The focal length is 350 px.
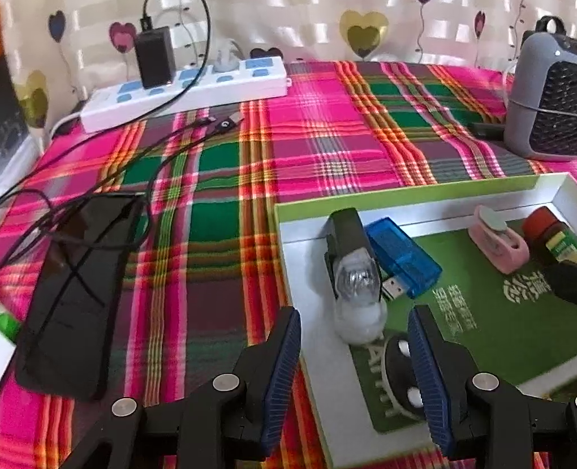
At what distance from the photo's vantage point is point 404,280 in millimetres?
191

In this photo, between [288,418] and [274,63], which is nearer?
[288,418]

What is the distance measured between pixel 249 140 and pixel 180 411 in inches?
10.57

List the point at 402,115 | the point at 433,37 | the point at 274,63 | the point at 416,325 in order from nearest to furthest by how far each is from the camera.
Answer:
1. the point at 416,325
2. the point at 402,115
3. the point at 274,63
4. the point at 433,37

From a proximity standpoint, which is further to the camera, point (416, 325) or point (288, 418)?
point (288, 418)

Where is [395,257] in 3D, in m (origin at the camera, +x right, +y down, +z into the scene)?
(0.062, 0.014, 0.196)

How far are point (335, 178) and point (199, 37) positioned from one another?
31.1cm

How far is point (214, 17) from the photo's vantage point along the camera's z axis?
0.39 meters

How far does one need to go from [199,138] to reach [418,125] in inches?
8.62

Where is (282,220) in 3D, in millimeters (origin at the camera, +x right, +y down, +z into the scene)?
(-4, -8, 212)

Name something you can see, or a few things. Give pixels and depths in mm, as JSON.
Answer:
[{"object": "bulb light", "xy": [352, 274], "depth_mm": 157}, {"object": "tray", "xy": [559, 188], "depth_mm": 226}]

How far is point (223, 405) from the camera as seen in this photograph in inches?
2.86

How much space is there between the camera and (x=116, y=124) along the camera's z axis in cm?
35.6

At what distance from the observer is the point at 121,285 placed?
21.3 centimetres

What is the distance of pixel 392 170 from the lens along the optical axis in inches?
10.81

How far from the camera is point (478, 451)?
0.06 metres

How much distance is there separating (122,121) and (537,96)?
0.43m

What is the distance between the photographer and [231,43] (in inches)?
14.87
